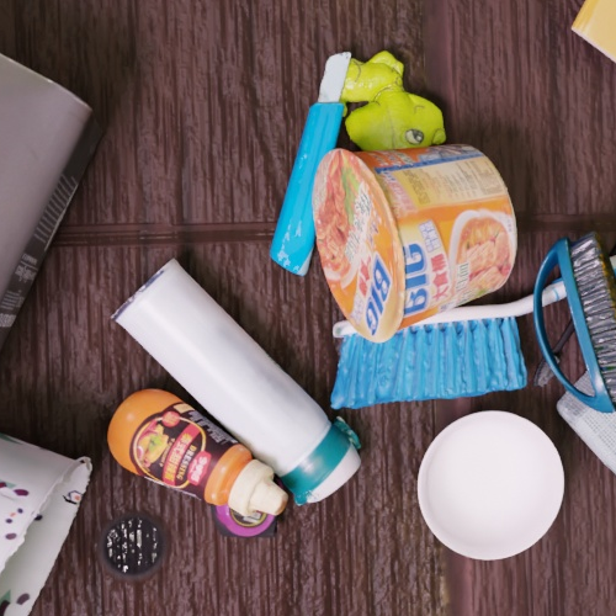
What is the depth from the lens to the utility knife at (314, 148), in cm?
92.0
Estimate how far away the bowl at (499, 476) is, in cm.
92.7
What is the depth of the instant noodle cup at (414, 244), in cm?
87.8
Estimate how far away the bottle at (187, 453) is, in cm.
87.3
